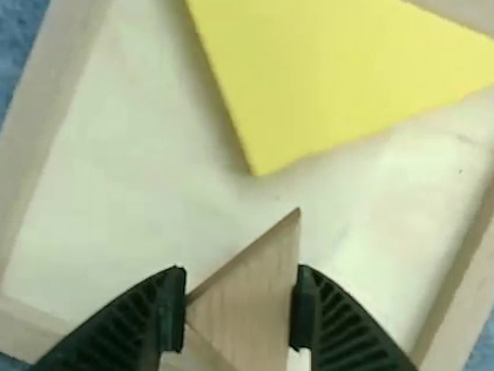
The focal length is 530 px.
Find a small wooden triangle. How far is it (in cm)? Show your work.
Pixel: (238, 309)
Opposite edges: (188, 297), (288, 307)
Size in the image = sqrt((288 - 188)^2 + (307 - 297)^2) = 100 px
Real size: about 2.2 cm
Distance from the camera = focal length * real size / size in the image = 530 * 2.2 / 100 = 11.7 cm
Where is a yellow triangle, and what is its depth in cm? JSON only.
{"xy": [322, 59], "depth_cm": 11.7}
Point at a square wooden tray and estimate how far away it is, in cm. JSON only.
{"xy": [116, 180], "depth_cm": 12.9}
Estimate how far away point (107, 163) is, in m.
0.129
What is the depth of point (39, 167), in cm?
12.7
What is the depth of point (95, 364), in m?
0.091
